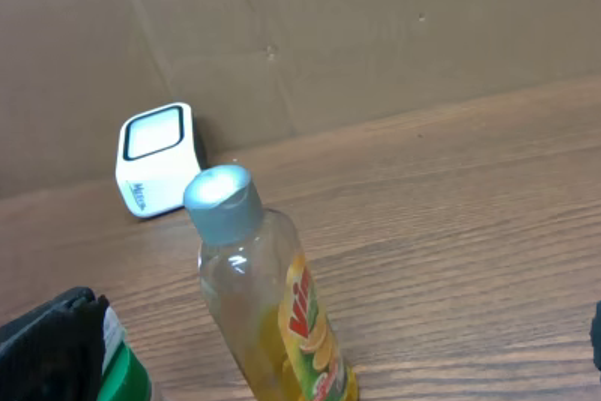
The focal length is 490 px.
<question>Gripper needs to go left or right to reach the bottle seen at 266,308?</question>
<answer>left</answer>
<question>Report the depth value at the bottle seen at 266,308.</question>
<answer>22.2 cm</answer>
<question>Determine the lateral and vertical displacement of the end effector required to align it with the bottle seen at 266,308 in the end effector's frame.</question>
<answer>left 4.4 cm, then down 9.2 cm</answer>
